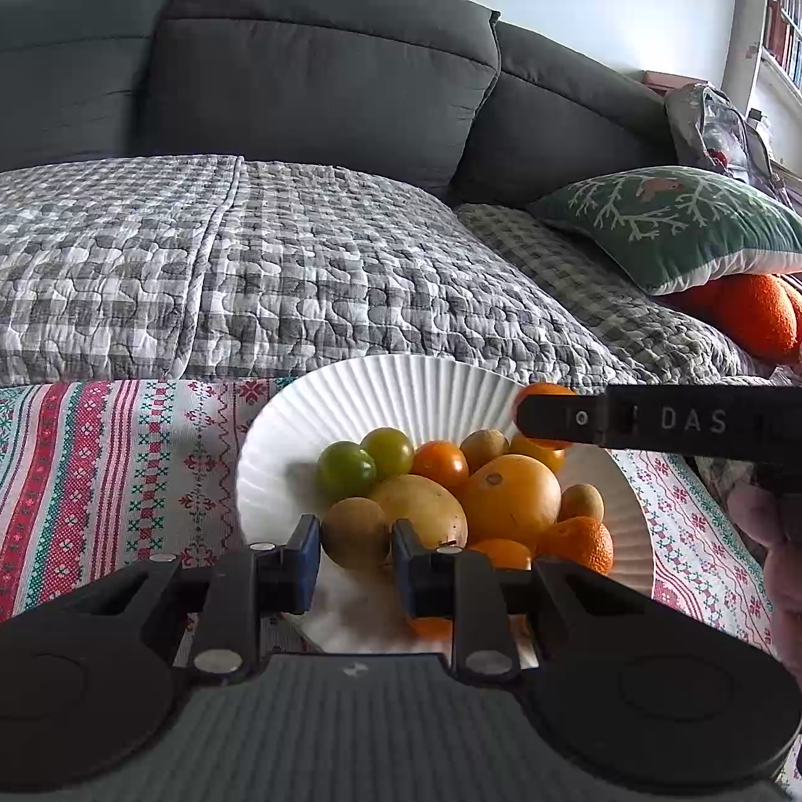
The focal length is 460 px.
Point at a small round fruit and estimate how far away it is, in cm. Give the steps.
Pixel: (353, 527)
Edges: (355, 497), (355, 569)
Size in the image = 569 − 497 = 72 px
Real size ≈ 2.4 cm
Depth = focal length × real size / size in the image = 460 × 2.4 / 72 = 15.3 cm
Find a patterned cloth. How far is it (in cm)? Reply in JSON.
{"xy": [13, 496], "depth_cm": 18.7}
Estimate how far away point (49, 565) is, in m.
0.168
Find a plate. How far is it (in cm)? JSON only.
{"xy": [428, 396], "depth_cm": 27.2}
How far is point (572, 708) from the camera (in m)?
0.046
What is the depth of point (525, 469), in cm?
21.0
